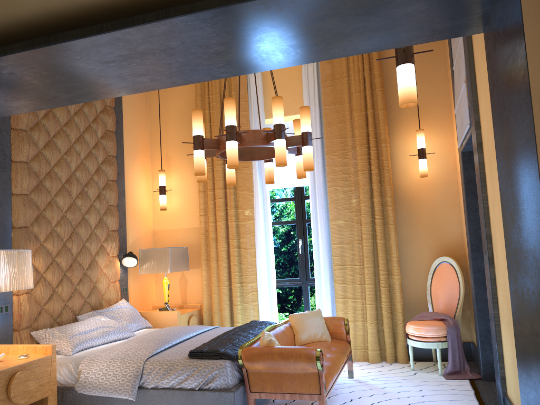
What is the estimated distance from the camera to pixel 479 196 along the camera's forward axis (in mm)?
3590

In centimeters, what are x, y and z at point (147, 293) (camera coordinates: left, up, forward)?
(159, -107, 610)

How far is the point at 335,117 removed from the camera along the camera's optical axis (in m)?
5.57

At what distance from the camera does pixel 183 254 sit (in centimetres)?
582

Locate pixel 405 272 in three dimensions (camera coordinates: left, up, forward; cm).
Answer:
(-156, -69, 537)

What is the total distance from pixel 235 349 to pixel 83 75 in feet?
7.70

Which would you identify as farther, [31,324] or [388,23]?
[31,324]

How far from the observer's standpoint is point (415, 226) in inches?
211

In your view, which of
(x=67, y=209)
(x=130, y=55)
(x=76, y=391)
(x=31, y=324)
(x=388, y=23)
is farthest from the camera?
(x=67, y=209)

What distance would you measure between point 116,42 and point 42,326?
132 inches

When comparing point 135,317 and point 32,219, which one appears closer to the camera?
point 32,219

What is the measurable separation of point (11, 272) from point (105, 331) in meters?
1.26

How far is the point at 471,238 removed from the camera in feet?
14.6

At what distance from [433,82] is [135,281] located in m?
4.32

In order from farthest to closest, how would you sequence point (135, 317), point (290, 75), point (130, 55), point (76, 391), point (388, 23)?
1. point (290, 75)
2. point (135, 317)
3. point (76, 391)
4. point (130, 55)
5. point (388, 23)

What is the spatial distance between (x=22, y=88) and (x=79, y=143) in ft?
9.64

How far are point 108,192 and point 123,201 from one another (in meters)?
0.35

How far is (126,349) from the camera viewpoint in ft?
12.6

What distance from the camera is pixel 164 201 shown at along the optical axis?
6.08 meters

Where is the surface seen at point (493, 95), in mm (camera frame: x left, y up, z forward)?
(-834, 436, 1747)

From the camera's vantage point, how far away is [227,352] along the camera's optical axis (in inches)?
138

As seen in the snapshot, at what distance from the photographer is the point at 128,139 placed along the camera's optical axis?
597 cm

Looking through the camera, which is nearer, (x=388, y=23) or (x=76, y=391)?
(x=388, y=23)
